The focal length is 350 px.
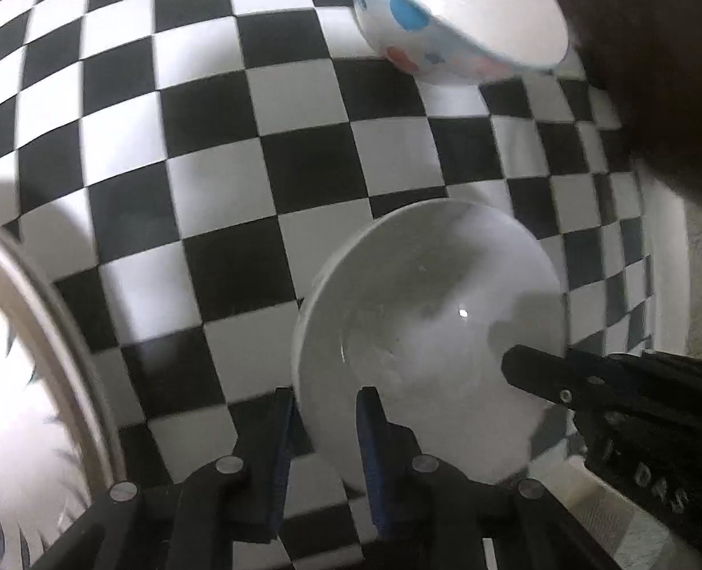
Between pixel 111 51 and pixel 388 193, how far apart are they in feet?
0.602

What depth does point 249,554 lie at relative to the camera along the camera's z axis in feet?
0.554

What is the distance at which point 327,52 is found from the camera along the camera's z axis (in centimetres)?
16.9

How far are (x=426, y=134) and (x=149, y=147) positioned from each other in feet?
0.493

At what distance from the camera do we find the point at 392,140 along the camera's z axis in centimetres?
18.2

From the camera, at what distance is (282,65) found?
0.163 metres

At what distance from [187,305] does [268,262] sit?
0.147 ft

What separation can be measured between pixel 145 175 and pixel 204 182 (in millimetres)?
32

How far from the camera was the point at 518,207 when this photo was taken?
0.208 meters

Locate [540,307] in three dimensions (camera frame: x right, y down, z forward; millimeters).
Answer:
(105, 11, 175)

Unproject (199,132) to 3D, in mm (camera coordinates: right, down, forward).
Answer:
(-74, -78, 154)

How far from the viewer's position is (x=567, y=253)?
8.84 inches

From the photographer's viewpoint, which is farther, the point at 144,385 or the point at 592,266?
the point at 592,266

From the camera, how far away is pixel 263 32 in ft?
0.519

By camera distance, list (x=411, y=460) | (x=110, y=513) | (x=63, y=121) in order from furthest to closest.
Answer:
(x=63, y=121) > (x=411, y=460) > (x=110, y=513)

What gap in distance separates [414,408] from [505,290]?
80 mm

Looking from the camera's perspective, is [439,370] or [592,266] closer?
[439,370]

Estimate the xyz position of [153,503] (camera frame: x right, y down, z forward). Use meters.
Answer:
(-0.047, 0.053, 0.063)

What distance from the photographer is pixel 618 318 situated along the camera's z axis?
25.2cm

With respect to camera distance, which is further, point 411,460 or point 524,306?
point 524,306

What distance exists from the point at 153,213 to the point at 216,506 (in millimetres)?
139

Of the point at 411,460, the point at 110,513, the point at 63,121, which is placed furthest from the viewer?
the point at 63,121

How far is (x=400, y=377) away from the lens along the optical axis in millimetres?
178
